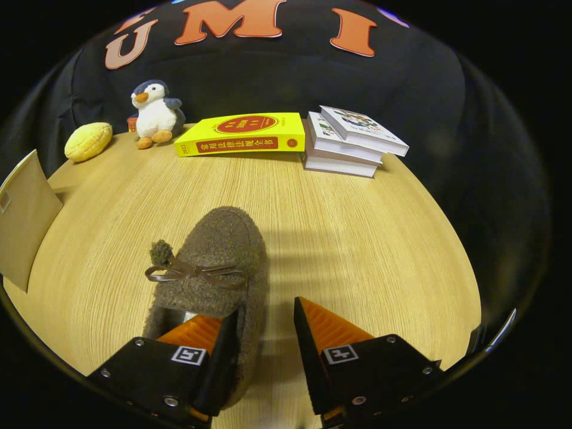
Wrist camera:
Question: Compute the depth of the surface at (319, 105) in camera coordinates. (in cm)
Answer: 52.1 centimeters

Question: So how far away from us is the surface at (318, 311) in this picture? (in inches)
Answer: 4.5 inches

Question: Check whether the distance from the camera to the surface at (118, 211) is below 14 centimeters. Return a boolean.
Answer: false

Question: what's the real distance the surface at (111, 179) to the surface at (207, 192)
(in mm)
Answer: 252 millimeters

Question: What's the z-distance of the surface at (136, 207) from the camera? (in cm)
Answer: 24.3 centimeters

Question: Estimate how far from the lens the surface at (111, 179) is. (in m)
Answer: 0.286 meters

